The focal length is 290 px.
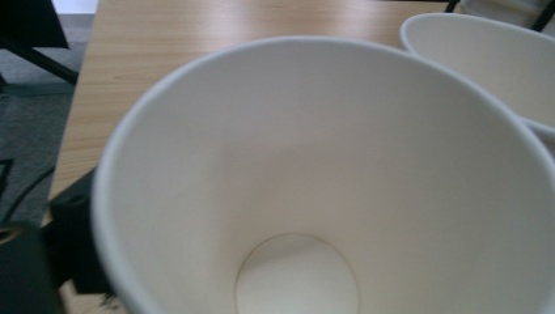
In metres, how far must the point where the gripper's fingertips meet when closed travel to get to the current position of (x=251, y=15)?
0.324

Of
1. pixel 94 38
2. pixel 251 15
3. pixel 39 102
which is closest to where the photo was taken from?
pixel 94 38

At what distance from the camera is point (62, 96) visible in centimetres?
101.7

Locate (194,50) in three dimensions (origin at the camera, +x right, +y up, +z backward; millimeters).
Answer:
(-85, 109, -289)

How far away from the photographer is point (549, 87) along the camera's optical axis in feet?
0.417

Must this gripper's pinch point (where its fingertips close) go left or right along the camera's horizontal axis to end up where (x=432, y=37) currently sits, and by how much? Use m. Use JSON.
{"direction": "right", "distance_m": 0.064}

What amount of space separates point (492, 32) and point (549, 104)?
0.041 metres

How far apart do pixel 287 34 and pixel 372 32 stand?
0.126 m

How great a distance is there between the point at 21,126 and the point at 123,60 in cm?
94.7

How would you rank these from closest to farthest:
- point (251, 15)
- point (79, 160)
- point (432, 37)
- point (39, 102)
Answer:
point (432, 37) → point (79, 160) → point (251, 15) → point (39, 102)

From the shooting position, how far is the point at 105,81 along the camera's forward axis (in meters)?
0.238

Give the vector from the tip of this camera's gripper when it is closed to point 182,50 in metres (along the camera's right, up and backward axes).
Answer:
(-0.105, 0.115, -0.172)

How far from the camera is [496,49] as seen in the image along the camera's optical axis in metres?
0.136

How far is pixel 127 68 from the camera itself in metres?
0.254

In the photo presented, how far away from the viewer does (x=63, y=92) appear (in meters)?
1.031

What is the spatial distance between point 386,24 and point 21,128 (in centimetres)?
110.3

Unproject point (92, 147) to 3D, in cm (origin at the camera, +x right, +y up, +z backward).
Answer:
(-12.5, 0.7, -19.0)

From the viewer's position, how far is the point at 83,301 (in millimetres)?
125

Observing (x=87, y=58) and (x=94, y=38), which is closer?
(x=87, y=58)

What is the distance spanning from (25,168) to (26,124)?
0.630 ft

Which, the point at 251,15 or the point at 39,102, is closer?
the point at 251,15

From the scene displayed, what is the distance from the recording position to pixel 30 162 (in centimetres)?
83.0

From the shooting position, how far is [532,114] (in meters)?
0.133

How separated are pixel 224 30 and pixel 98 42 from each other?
0.426ft

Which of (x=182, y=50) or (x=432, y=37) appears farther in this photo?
(x=182, y=50)

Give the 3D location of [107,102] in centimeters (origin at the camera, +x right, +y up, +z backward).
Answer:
(-13.2, 4.2, -22.0)
